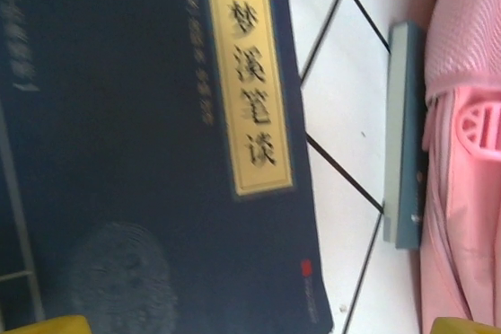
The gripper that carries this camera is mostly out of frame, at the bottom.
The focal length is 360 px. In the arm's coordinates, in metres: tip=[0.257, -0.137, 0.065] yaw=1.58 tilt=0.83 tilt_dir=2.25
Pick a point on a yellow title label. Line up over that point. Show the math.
Yellow title label: at (240, 9)
Going straight down, the gripper lands at: (174, 298)
Error right in the picture ≈ 0.027 m
Error up in the picture ≈ 0.117 m
Picture right, in the arm's axes = (cos(yaw), sin(yaw)) = (cos(1.58), sin(1.58)) = (-0.009, 1.000)
Picture up, in the arm's axes = (-sin(yaw), cos(yaw)) = (-1.000, -0.009)
Move = error right × picture right + error up × picture up = 0.027 × (-0.009, 1.000) + 0.117 × (-1.000, -0.009) = (-0.117, 0.026) m
Target = tip + move = (0.257, -0.137) + (-0.117, 0.026) = (0.140, -0.111) m
Length of the move = √((-0.117)² + 0.026²) = 0.120 m
Lined up before the move (within 0.02 m)? 0.120 ≥ 0.02, so no
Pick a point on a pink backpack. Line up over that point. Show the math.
Pink backpack: at (483, 246)
Going straight down, the gripper lands at: (174, 298)
Error right in the picture ≈ 0.174 m
Error up in the picture ≈ 0.012 m
Picture right, in the arm's axes = (cos(yaw), sin(yaw)) = (cos(1.58), sin(1.58)) = (-0.009, 1.000)
Picture up, in the arm's axes = (-sin(yaw), cos(yaw)) = (-1.000, -0.009)
Move = error right × picture right + error up × picture up = 0.174 × (-0.009, 1.000) + 0.012 × (-1.000, -0.009) = (-0.014, 0.174) m
Target = tip + move = (0.257, -0.137) + (-0.014, 0.174) = (0.243, 0.037) m
Length of the move = √((-0.014)² + 0.174²) = 0.175 m
Lined up before the move (within 0.02 m)? 0.175 ≥ 0.02, so no
